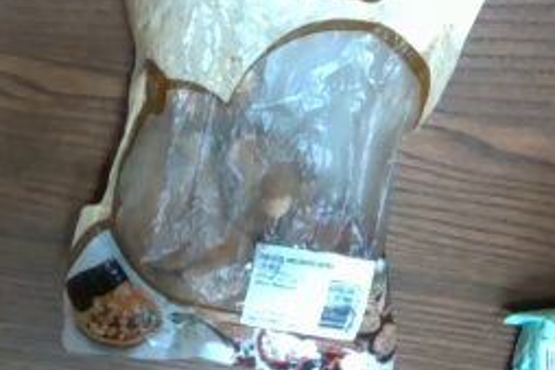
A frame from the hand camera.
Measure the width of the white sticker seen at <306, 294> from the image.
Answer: 4.8 centimeters.
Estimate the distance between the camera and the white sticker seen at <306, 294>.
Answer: 28.9 centimeters.
